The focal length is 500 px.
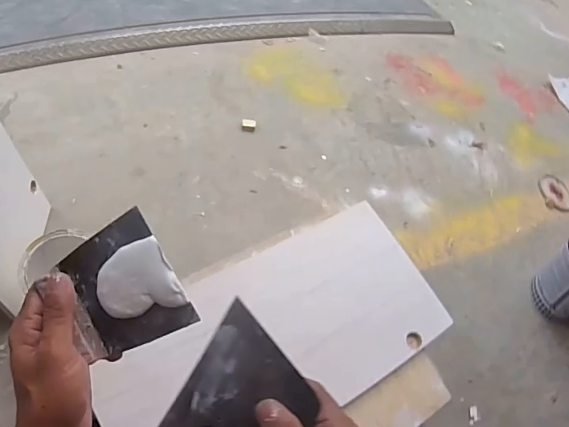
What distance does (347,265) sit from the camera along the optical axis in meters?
0.93

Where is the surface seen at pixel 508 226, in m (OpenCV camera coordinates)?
(0.678, 0.033, 1.365)

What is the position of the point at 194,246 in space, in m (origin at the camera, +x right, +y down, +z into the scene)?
(-0.176, 0.065, 0.960)

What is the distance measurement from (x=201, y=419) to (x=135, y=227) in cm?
15.3

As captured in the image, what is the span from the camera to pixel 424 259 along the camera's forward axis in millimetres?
1229

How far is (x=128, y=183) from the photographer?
3.907 feet

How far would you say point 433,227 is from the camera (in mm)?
1303

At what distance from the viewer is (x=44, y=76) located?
1.40 metres

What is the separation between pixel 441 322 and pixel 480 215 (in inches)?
21.32

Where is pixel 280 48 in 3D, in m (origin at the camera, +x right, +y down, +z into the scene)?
(0.003, -0.578, 1.688)

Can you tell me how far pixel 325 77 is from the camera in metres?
1.65

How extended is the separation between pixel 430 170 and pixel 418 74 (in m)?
0.51

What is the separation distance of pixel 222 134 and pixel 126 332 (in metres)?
1.06

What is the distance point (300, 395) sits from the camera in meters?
0.34

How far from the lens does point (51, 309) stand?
0.32 metres

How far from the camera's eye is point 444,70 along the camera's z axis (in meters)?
1.86
